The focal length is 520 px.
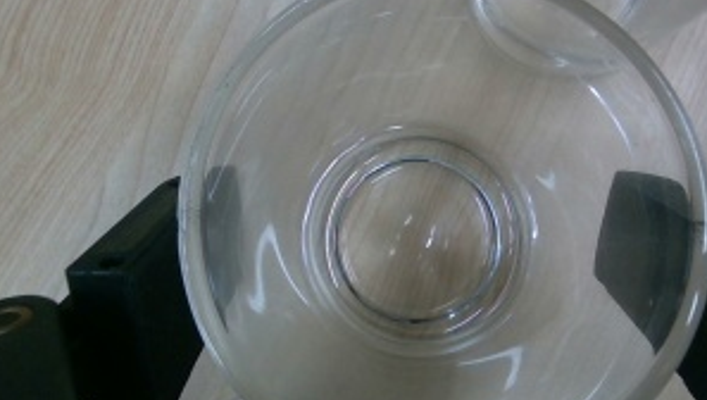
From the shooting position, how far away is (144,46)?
0.549 ft

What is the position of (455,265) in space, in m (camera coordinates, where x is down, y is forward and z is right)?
(0.018, 0.143, 0.028)

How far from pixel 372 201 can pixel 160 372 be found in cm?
8.5

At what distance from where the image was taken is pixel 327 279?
14.3 centimetres

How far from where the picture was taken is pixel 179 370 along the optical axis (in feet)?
0.257

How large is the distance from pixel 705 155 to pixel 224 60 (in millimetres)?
151

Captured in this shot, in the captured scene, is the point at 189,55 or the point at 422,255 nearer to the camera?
the point at 422,255

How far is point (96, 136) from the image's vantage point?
0.544 feet

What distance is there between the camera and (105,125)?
16.6 centimetres

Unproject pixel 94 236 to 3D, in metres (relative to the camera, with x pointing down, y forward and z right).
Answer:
(0.011, 0.163, -0.080)

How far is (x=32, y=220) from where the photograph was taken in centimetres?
16.5

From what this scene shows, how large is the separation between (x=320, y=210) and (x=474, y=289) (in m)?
0.048

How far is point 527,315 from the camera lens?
5.36 inches

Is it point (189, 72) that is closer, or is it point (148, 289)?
point (148, 289)

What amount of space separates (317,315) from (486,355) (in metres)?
0.046

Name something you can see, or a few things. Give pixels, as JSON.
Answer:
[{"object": "clear drinking glass", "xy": [448, 253]}]

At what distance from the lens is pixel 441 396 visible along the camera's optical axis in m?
0.131

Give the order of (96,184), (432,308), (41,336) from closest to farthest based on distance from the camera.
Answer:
(41,336)
(432,308)
(96,184)
